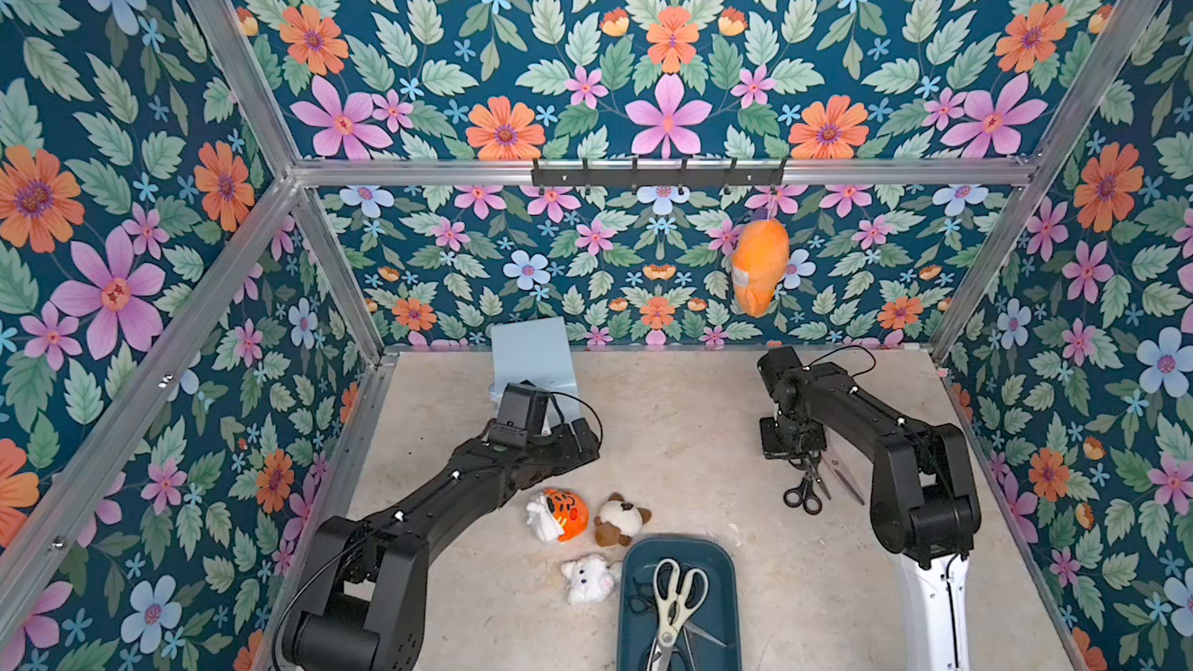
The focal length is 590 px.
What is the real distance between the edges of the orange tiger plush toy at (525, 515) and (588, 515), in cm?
9.9
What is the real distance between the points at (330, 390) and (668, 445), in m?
0.650
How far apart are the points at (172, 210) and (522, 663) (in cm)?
75.1
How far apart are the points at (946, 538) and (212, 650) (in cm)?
93.8
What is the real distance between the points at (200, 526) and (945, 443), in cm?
93.3
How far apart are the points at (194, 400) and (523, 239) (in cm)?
56.3
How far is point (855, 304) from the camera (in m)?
1.190
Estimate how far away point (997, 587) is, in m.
0.922
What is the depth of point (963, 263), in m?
1.113
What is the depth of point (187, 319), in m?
0.726
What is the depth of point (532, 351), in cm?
100.5
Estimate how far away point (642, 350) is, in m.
1.251
